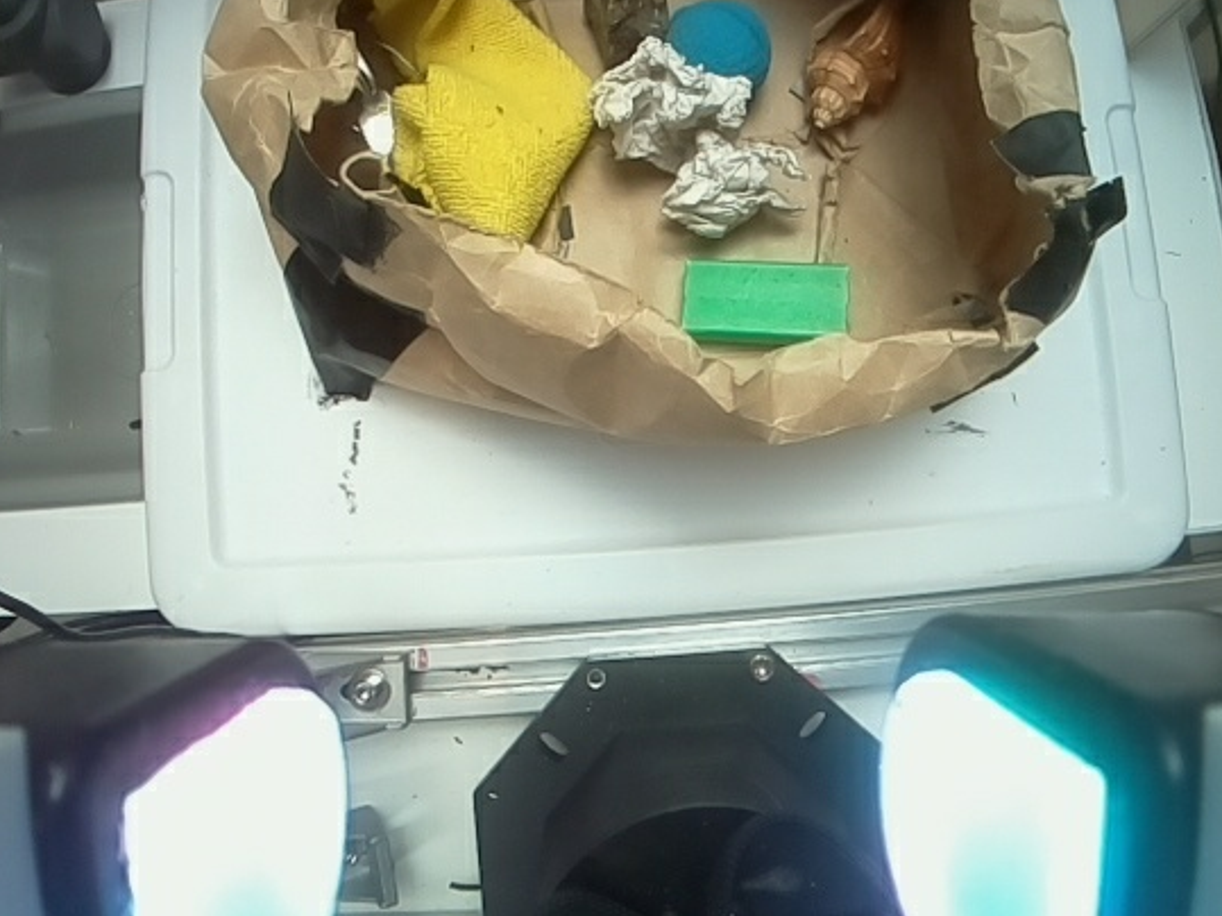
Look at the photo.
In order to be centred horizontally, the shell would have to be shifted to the left.
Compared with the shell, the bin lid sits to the left in the photo.
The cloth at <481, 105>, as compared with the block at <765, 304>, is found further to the left in the image.
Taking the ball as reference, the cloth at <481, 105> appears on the left side in the photo.
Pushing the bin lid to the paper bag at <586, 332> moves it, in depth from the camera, closer
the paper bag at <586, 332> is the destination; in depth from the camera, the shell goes closer
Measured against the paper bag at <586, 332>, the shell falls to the right in the image.
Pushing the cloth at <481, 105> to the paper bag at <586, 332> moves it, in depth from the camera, closer
